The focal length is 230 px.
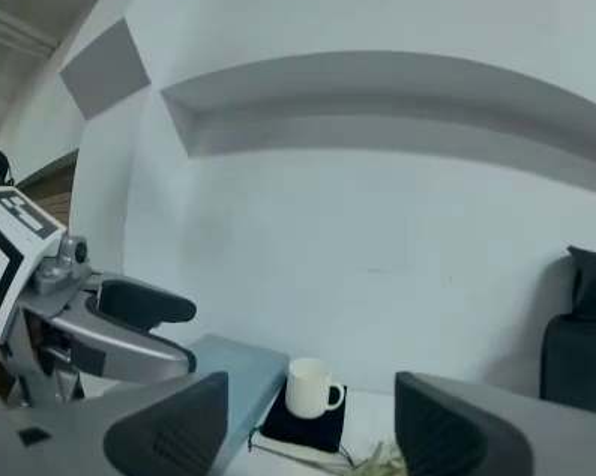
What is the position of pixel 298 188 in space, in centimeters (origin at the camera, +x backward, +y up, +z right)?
(-57.1, 12.6, 0.0)

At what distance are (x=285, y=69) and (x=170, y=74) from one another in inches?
12.90

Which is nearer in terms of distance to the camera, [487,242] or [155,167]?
[487,242]

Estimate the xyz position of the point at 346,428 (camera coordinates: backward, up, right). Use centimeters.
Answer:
(-33.1, -35.1, 8.9)

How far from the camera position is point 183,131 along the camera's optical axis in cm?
63.1

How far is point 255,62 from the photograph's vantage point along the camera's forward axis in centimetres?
44.1

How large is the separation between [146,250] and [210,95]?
46.0 centimetres

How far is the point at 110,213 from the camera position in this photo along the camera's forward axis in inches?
19.75

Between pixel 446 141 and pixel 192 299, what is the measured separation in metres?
0.81

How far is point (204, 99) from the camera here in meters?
0.59

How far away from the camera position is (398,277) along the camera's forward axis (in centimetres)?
49.8

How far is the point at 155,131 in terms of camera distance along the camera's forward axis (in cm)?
53.7

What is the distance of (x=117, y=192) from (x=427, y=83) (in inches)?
31.27

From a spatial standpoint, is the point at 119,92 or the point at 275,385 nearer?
the point at 275,385

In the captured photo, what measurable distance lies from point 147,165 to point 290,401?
25.63 inches

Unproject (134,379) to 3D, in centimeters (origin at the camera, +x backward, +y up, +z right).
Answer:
(-10.8, -8.6, -10.3)

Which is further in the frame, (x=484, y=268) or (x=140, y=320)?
(x=484, y=268)

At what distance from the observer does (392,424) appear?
0.34 metres

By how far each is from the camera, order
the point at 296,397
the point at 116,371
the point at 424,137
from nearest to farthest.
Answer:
1. the point at 116,371
2. the point at 296,397
3. the point at 424,137

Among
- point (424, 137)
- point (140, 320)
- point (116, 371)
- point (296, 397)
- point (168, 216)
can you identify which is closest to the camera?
point (116, 371)

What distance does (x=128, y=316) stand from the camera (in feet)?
0.59

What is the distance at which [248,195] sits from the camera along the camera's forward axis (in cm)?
60.5

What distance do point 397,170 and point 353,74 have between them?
24.5 cm
